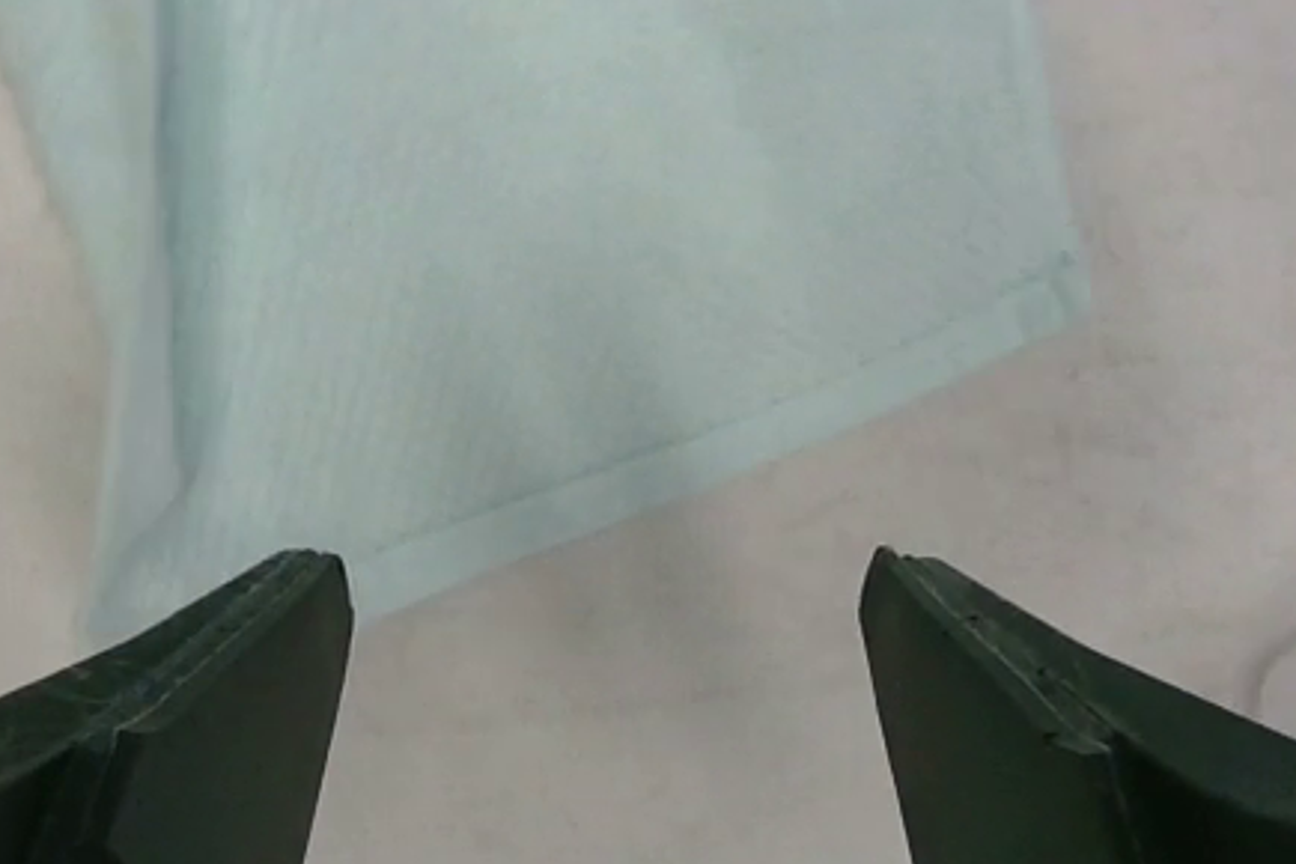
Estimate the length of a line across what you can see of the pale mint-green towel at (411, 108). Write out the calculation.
True size ≈ 19.5 cm
Endpoints: (47, 172), (1024, 2)
Apparent size = √((1024 - 47)² + (172 - 2)²) = 992 px
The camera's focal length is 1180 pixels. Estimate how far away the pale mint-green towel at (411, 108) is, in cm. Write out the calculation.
Depth = focal length · true size / apparent size = 1180 · 19.5 / 992 = 23.2 cm
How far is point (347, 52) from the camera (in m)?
0.220
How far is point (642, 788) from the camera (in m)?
0.288
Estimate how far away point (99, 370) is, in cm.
23.3
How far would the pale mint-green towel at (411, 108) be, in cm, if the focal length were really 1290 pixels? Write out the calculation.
Depth = focal length · true size / apparent size = 1290 · 19.5 / 992 = 25.4 cm
